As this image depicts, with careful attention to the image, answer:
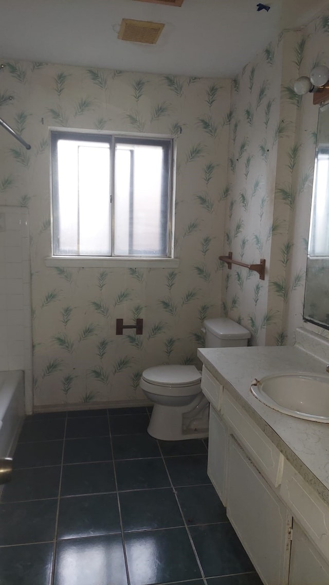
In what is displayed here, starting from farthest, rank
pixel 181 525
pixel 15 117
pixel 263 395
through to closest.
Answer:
1. pixel 15 117
2. pixel 181 525
3. pixel 263 395

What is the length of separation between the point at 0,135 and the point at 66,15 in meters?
0.96

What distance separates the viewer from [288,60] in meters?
2.25

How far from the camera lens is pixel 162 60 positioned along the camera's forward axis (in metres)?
2.71

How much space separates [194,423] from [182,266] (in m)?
1.11

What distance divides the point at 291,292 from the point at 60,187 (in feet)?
5.69

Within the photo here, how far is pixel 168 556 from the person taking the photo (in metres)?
1.84

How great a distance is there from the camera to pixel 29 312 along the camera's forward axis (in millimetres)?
3029

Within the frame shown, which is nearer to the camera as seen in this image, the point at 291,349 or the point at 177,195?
the point at 291,349

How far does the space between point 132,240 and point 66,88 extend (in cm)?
110

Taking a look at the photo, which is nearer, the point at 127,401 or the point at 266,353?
the point at 266,353

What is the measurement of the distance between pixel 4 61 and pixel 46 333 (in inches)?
70.2

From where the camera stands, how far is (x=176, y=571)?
1.76 metres

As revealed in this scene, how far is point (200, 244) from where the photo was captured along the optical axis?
3227mm

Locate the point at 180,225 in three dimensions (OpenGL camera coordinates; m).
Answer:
(0.12, 0.48, -3.17)

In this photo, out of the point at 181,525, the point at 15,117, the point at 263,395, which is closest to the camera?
the point at 263,395

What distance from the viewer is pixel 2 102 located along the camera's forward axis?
2.81m

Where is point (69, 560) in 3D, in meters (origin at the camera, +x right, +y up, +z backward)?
(-0.39, -1.11, -1.81)

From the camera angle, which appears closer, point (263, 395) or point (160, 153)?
point (263, 395)

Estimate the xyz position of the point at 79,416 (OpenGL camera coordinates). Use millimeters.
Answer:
(-604, -882, -3127)

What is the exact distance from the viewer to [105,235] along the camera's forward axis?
3.16 m

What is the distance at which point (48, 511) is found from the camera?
2102 millimetres

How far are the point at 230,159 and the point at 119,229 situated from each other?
939mm
